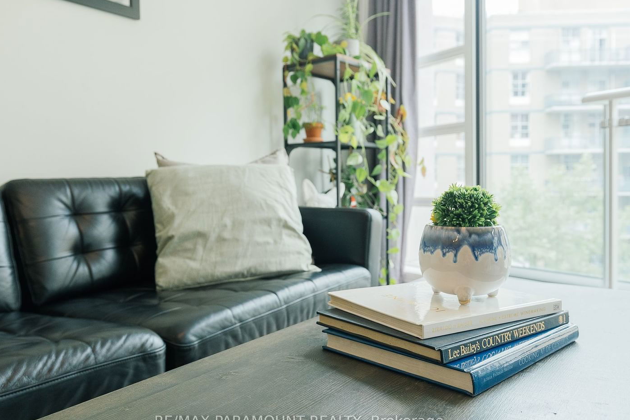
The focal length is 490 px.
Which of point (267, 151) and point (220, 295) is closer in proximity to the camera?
point (220, 295)

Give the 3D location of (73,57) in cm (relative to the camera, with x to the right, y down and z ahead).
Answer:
(-96, -61, 190)

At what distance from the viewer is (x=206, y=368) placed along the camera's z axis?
74 cm

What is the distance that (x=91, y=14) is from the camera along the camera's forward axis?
1946mm

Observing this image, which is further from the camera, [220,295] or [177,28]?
[177,28]

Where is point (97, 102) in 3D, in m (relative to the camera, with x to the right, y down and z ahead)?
(-0.90, -0.44, 1.98)

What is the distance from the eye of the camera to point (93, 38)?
196cm

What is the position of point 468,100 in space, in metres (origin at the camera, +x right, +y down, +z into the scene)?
(0.88, -0.63, 2.83)

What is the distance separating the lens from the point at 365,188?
9.48 ft

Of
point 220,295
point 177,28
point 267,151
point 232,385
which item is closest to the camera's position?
point 232,385

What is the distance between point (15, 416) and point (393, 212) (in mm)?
2240

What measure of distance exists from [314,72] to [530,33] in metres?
1.19

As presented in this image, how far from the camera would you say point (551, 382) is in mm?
679

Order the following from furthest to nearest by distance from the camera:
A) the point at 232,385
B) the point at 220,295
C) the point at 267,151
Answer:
the point at 267,151 > the point at 220,295 > the point at 232,385

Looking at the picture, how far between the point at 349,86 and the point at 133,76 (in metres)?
1.46

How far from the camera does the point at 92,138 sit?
1.97 meters

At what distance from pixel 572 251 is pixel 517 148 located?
2.05 feet

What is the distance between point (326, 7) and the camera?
312 centimetres

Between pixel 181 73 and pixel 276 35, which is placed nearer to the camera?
pixel 181 73

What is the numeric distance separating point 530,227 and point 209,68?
1903 mm

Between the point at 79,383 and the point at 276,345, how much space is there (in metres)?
0.47

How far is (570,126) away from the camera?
2519mm

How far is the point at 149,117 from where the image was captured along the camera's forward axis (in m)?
2.17
